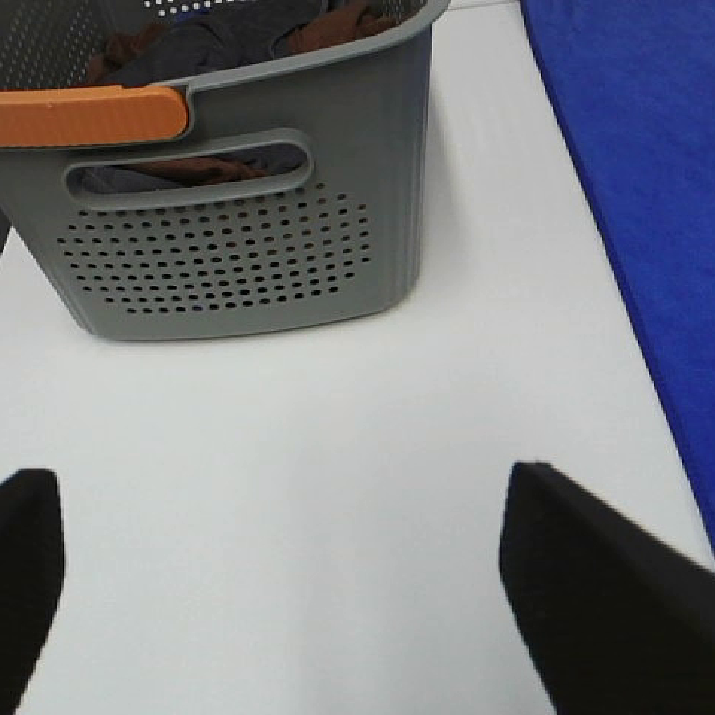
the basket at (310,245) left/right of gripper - right
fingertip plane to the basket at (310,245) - 29.2 centimeters
